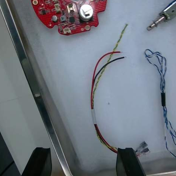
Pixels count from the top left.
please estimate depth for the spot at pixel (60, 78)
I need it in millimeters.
Around 207 mm.
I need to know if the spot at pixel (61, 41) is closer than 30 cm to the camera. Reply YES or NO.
YES
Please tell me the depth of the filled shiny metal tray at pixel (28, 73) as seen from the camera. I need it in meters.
Looks like 0.183 m.
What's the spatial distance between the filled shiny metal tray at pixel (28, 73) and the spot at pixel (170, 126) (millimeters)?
Estimated: 212 mm.
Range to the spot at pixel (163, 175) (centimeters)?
Close to 21.3 cm.
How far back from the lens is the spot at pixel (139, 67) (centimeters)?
It's roughly 19.7 cm from the lens.
